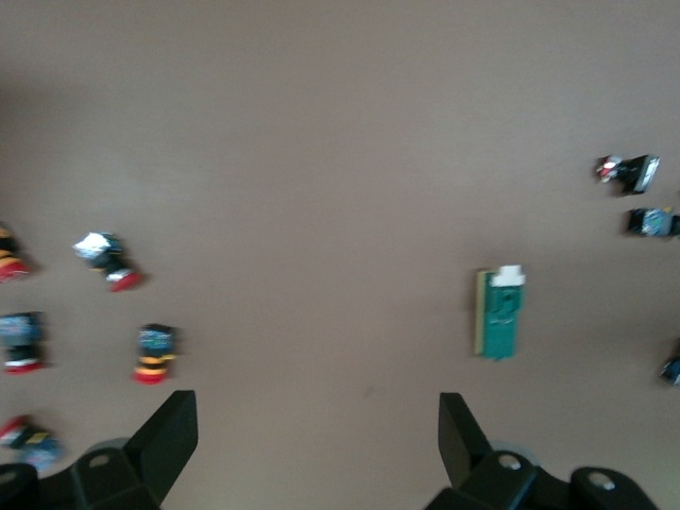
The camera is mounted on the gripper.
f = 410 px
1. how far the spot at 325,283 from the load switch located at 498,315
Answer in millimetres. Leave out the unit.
240
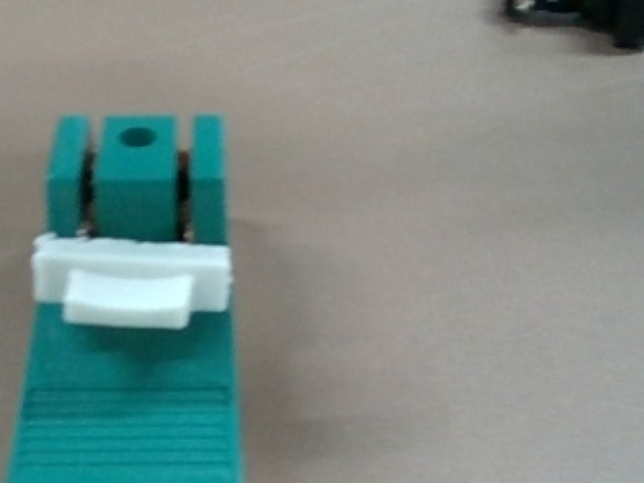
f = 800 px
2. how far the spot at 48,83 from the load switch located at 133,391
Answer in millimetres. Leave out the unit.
185
